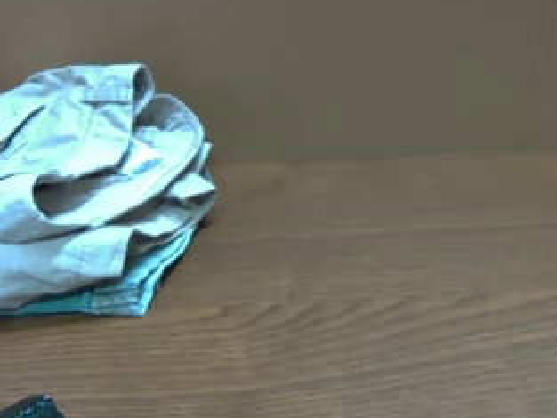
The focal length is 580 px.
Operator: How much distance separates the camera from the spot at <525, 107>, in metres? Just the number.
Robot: 0.578
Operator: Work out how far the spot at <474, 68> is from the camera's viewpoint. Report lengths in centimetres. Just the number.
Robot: 56.2
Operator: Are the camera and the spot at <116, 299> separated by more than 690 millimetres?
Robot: Nope.
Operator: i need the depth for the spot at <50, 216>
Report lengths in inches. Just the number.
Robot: 15.9
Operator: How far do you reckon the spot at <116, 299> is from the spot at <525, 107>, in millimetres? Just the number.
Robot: 437
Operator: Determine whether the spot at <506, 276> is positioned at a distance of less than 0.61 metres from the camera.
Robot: Yep.
